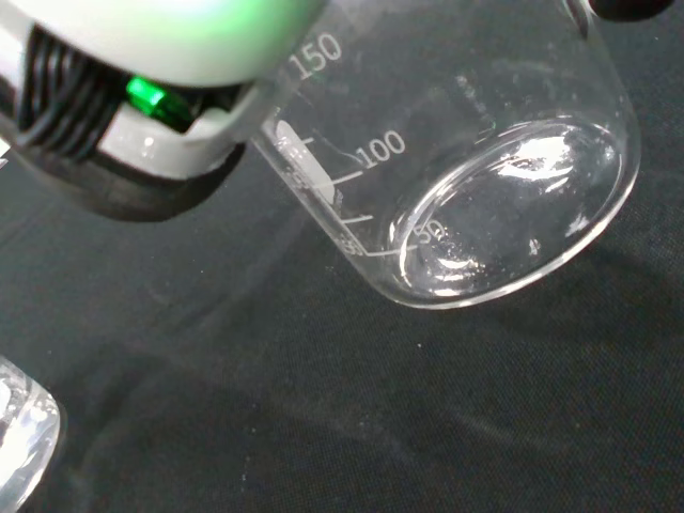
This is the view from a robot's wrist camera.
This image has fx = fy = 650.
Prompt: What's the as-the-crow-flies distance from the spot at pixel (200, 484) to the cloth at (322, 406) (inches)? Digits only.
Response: 1.4

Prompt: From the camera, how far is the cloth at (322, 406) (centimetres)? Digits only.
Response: 16.2

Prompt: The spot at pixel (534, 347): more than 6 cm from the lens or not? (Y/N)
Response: Y

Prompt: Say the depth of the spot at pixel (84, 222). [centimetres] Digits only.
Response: 35.2

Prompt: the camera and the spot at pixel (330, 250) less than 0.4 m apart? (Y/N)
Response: Y

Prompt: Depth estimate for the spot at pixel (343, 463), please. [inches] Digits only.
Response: 5.7

